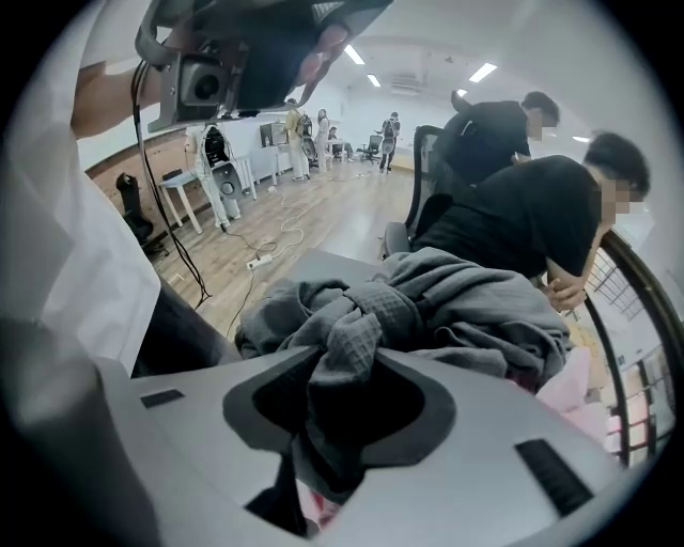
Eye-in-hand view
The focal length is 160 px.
Find the grey garment. Give the pixel, then the depth in cm. Answer in JSON.
Answer:
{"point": [460, 310], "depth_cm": 11}
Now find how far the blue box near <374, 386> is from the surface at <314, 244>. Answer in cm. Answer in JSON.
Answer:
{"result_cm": null}
